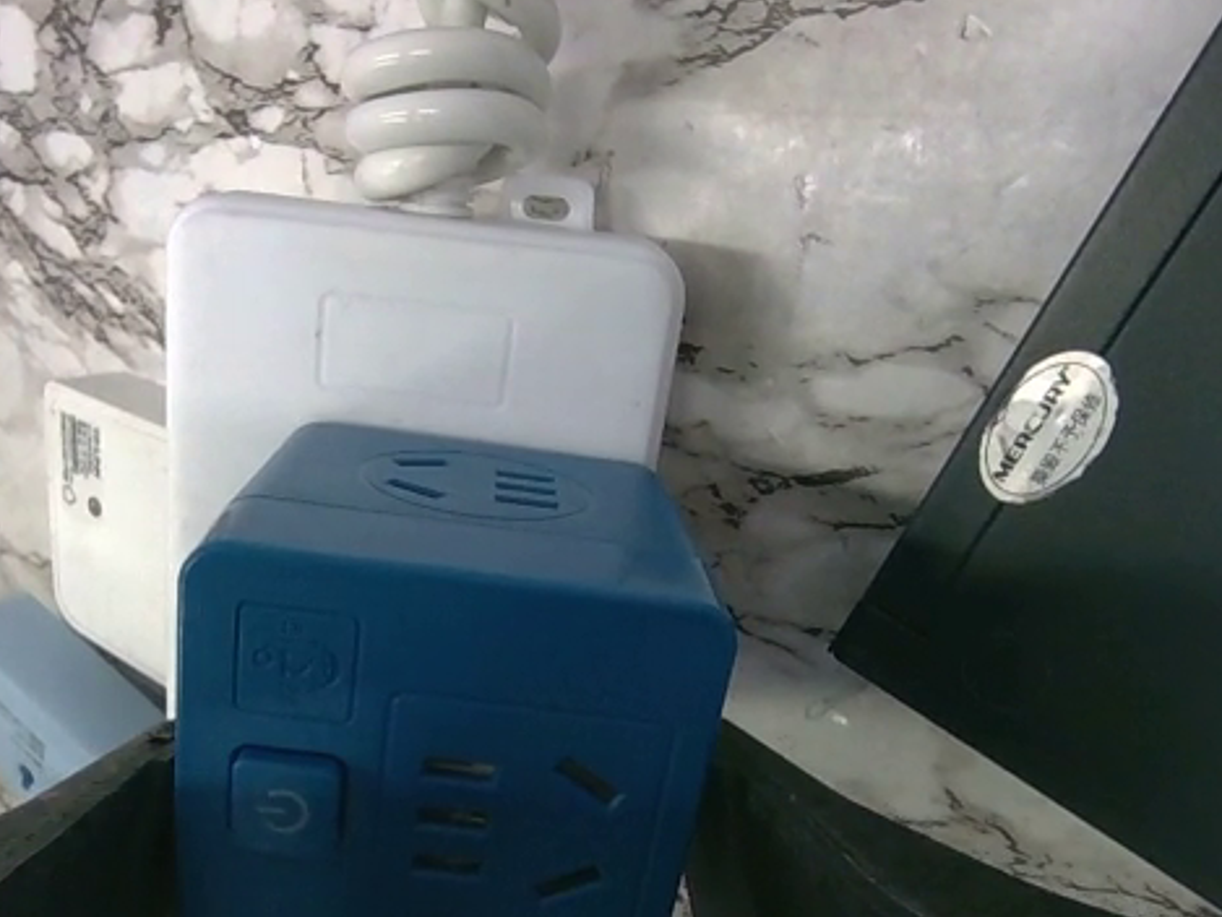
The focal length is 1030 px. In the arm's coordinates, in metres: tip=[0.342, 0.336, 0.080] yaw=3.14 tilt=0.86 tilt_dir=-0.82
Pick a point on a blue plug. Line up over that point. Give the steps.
Blue plug: pixel (457, 649)
Spot straight below the gripper: (439, 745)
Gap right in the image ≈ 0.025 m
Gap up in the image ≈ 0.026 m
Image right, in the arm's axes = (cos(yaw), sin(yaw)) = (cos(3.14), sin(3.14)) = (-1.000, 0.002)
Image up, in the arm's axes = (-sin(yaw), cos(yaw)) = (-0.002, -1.000)
Move = gap right × image right + gap up × image up = 0.025 × (-1.000, 0.002) + 0.026 × (-0.002, -1.000) = (-0.025, -0.026) m
Goal = tip + move = (0.342, 0.336) + (-0.025, -0.026) = (0.317, 0.310) m
Distance to move = √((-0.025)² + (-0.026)²) = 0.036 m
Lined up before moving (within 0.02 m)? 0.036 ≥ 0.02, so no
